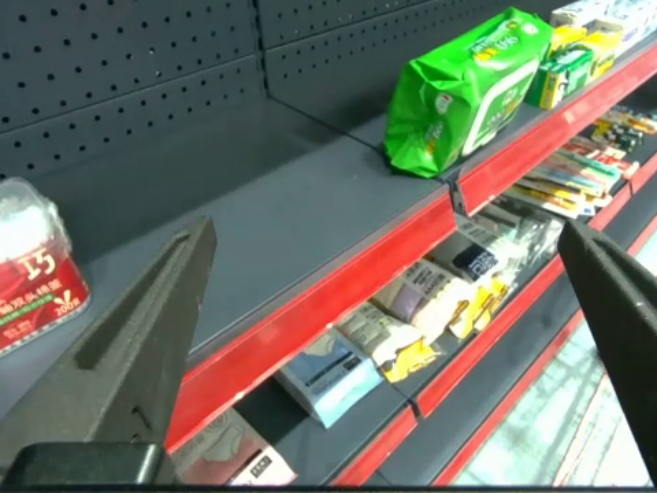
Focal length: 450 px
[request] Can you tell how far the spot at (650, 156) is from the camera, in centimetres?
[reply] Around 119.0 centimetres.
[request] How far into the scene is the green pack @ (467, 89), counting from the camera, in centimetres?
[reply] It's about 37.0 centimetres away.
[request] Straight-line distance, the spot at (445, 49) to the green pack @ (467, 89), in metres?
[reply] Just about 0.062 metres.
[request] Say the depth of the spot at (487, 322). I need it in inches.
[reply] 31.9 inches.
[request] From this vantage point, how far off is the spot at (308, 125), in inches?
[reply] 21.9 inches or so.
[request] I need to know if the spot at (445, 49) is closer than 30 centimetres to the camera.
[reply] No.
